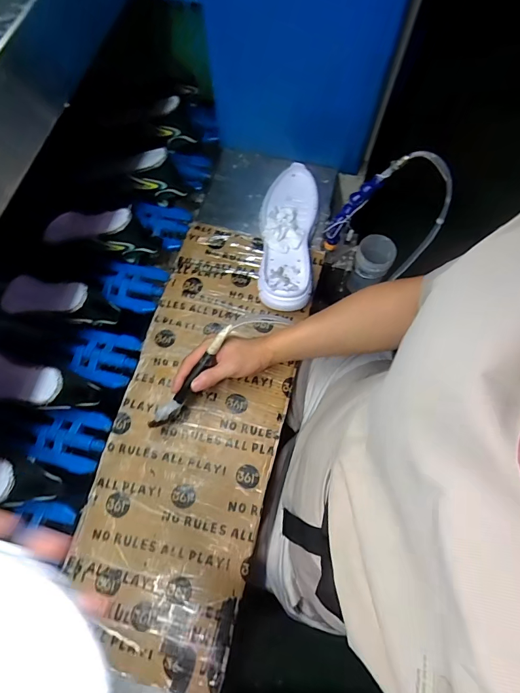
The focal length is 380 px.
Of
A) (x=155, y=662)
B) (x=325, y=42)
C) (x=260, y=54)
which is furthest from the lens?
(x=260, y=54)

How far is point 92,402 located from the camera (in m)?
0.596

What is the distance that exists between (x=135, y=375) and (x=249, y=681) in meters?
0.566

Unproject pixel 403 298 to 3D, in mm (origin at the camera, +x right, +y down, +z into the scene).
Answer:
(183, -61, 483)

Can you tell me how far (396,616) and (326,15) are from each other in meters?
0.717

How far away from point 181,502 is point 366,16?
721mm

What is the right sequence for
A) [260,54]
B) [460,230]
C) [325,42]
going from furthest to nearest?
[460,230] → [260,54] → [325,42]

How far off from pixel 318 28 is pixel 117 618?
880mm

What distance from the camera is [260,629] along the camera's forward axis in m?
0.706

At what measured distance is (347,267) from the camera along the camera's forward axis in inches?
29.29

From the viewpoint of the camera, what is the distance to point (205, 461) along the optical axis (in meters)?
0.552

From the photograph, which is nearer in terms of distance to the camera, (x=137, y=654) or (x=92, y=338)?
(x=137, y=654)

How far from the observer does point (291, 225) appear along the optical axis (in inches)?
25.98

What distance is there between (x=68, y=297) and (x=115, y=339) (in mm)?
101

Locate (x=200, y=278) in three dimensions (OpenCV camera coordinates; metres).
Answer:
(-0.104, -0.119, 0.657)

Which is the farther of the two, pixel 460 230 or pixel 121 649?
pixel 460 230

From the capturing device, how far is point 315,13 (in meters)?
0.541

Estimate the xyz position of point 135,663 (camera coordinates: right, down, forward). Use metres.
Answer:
(-0.155, 0.393, 0.468)

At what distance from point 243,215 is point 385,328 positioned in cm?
35.9

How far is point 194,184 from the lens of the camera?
78.6 centimetres

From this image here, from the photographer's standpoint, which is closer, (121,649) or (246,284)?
(121,649)

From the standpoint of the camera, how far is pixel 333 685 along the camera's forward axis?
0.667 meters

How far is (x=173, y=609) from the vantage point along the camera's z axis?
49.0cm
